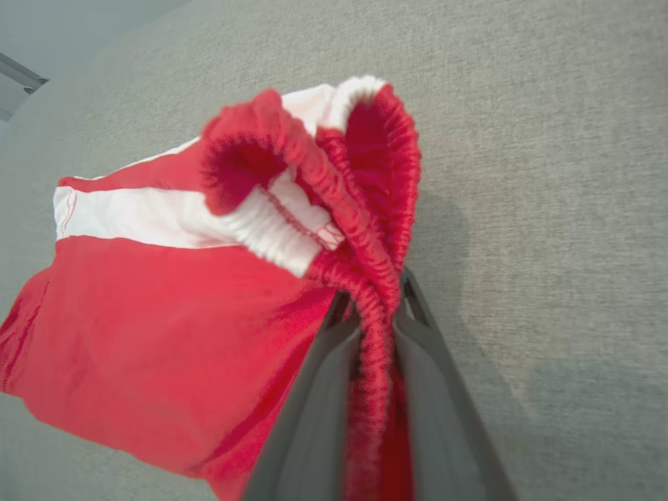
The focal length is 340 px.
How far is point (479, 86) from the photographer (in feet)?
0.508

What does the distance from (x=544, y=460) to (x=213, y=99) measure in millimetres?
276

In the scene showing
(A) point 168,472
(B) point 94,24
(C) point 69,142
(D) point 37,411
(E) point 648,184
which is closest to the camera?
(E) point 648,184

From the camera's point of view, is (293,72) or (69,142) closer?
(293,72)

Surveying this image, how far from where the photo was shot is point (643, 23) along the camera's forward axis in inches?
5.06

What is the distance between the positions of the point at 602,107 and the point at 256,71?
0.671 feet

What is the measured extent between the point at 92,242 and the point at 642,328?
304mm

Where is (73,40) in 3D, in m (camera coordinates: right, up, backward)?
(-0.582, 0.469, -0.780)

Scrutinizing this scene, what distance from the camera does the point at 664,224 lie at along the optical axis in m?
0.109

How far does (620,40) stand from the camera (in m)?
0.131

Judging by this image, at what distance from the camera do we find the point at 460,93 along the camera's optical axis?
0.158m

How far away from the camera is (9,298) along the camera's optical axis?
0.322 metres

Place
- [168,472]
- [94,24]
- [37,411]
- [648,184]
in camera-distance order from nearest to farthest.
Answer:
[648,184] < [168,472] < [37,411] < [94,24]

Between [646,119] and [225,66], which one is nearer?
[646,119]

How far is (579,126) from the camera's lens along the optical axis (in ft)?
0.426

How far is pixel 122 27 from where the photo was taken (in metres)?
0.725

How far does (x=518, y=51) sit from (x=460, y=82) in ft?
0.095

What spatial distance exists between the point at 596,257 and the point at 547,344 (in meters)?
0.037

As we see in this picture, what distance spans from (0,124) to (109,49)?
0.717m

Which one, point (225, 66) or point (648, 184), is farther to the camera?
point (225, 66)

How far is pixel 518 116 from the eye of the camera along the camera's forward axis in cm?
14.2

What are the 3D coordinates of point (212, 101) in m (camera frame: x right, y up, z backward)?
(-0.085, 0.105, -0.247)

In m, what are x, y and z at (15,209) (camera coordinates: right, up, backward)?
(-0.328, 0.042, -0.367)
